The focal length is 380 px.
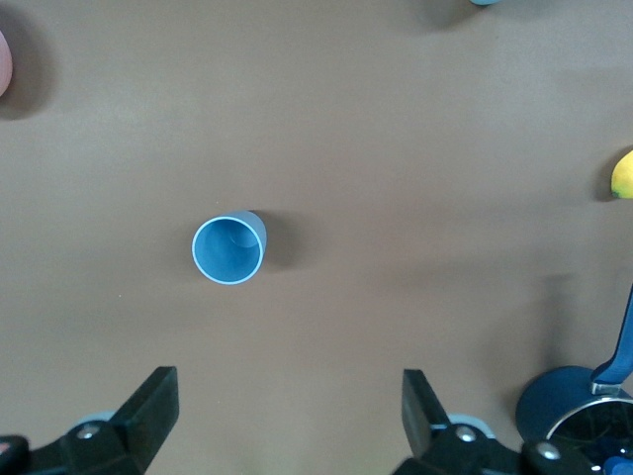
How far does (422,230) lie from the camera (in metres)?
0.523

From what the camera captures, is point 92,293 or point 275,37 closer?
point 275,37

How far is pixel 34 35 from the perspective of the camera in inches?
18.38

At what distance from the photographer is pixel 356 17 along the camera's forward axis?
1.503 feet

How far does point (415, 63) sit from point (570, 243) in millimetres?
324

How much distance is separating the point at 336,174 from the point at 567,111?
11.94 inches

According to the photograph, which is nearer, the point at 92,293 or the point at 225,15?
the point at 225,15

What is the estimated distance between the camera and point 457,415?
599 mm

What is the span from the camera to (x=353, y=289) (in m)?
0.546

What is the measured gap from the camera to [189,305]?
0.555 m

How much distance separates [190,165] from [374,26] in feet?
0.951

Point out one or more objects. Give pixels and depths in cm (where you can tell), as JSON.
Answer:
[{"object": "navy lidded pot", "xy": [569, 411], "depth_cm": 49.9}, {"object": "lemon", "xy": [623, 176]}]

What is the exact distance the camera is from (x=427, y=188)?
1.669 ft

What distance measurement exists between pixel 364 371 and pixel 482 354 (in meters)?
0.178

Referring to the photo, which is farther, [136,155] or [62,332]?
[62,332]

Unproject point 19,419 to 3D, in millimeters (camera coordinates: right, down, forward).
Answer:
(-480, 288, 608)

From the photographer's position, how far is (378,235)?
1.724ft

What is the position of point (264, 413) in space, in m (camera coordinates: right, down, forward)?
(-0.086, 0.274, 0.601)
